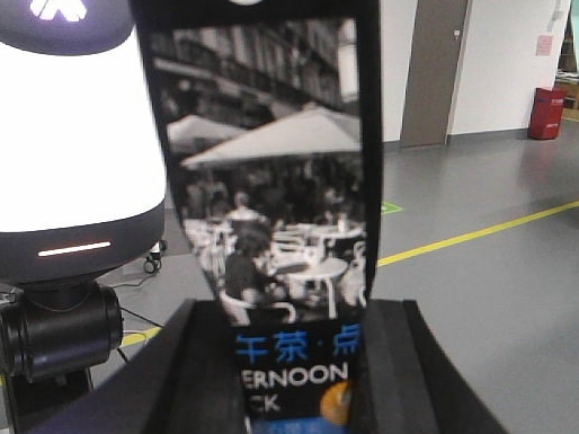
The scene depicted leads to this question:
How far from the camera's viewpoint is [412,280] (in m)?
2.50

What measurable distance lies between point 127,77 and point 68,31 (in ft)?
0.24

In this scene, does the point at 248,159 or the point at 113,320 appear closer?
the point at 248,159

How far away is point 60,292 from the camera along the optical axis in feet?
2.35

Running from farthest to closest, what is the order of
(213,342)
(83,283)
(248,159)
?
(83,283) → (213,342) → (248,159)

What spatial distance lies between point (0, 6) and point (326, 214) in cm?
57.3

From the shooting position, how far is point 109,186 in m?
0.63

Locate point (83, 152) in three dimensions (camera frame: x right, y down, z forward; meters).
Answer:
(-0.221, -0.069, 0.605)

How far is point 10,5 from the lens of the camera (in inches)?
21.23

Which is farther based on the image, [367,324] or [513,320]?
[513,320]

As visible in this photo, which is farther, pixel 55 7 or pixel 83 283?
pixel 83 283

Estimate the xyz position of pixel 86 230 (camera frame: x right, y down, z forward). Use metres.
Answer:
(-0.226, 0.015, 0.629)

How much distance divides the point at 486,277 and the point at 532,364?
690 millimetres

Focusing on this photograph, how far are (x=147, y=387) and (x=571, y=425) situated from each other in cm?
186.6

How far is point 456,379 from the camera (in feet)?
0.29

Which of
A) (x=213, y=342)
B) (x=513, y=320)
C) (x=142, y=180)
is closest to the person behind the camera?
(x=213, y=342)

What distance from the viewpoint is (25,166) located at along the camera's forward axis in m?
0.58

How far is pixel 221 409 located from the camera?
0.09 m

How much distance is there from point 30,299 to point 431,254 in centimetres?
234.8

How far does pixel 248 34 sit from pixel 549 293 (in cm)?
268.4

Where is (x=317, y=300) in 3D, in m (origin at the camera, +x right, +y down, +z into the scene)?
(0.004, 0.013, 0.086)

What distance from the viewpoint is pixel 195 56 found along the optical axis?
0.07 m

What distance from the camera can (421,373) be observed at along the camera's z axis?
90 millimetres
